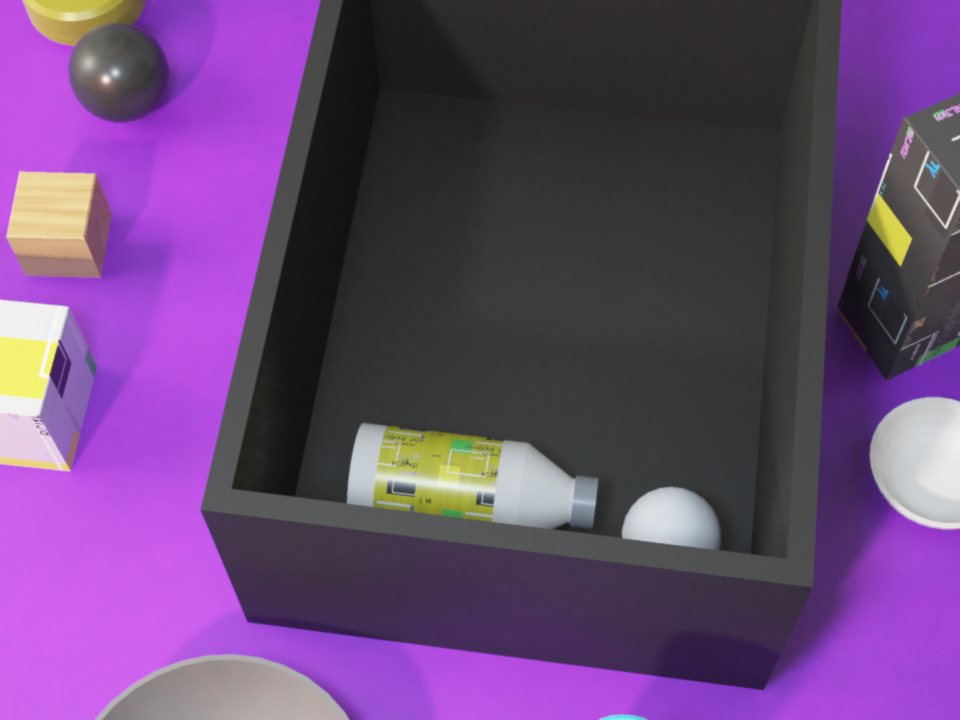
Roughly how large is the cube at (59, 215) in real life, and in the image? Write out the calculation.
Actual size ≈ 6.7 cm
Edge pixels: (58, 276), (60, 173)
Apparent size = √((60 − 58)² + (276 − 173)²) = 103 px
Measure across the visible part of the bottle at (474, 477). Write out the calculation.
Actual size ≈ 14.1 cm
Edge pixels: (351, 462), (596, 493)
Apparent size = √((596 − 351)² + (493 − 462)²) = 247 px
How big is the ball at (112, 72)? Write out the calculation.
Actual size ≈ 6.5 cm
Edge pixels: (68, 72), (169, 72)
Apparent size = 169 − 68 = 101 px
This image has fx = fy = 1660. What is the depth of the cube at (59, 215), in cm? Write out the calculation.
Depth = focal length × actual size / apparent size = 1660 × 6.7 / 103 = 108.0 cm
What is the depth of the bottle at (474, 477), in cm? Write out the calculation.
Depth = focal length × actual size / apparent size = 1660 × 14.1 / 247 = 94.8 cm
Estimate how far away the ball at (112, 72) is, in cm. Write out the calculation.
Depth = focal length × actual size / apparent size = 1660 × 6.5 / 101 = 106.8 cm
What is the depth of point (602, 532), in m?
0.988
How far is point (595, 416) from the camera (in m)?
1.024
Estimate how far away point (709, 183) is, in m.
1.103
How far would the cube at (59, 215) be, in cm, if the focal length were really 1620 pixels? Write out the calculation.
Depth = focal length × actual size / apparent size = 1620 × 6.7 / 103 = 105.4 cm
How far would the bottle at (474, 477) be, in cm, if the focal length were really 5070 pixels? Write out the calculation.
Depth = focal length × actual size / apparent size = 5070 × 14.1 / 247 = 289.4 cm
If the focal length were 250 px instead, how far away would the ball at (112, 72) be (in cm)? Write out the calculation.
Depth = focal length × actual size / apparent size = 250 × 6.5 / 101 = 16.1 cm
